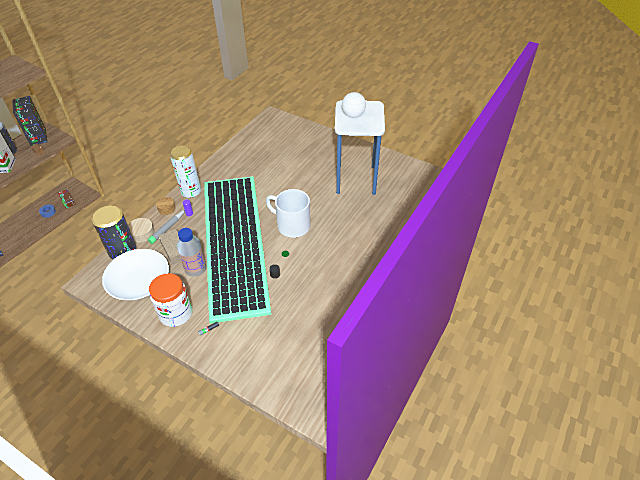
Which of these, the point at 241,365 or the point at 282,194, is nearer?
the point at 241,365

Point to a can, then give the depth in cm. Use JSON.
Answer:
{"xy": [113, 231], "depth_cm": 114.8}

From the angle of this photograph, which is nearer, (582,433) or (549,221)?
(582,433)

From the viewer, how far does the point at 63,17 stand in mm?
3455

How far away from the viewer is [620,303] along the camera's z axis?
1931mm

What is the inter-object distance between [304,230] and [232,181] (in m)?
0.257

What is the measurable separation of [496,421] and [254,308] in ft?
3.176

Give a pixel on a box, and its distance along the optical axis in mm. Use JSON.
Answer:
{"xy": [170, 245], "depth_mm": 1218}

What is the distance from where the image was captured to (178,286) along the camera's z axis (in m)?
1.047

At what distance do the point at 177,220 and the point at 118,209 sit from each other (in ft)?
0.539

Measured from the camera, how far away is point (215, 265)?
118.9cm

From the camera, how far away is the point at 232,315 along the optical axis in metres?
1.104

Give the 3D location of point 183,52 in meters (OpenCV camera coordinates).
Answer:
(-0.817, -1.122, 3.145)

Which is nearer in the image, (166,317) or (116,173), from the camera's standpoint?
(166,317)

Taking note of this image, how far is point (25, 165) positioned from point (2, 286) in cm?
47.0

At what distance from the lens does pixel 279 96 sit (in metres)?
2.832

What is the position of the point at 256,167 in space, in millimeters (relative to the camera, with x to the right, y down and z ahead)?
(-173, -198, 1437)

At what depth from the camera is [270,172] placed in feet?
4.667

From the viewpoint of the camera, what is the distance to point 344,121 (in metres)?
1.235
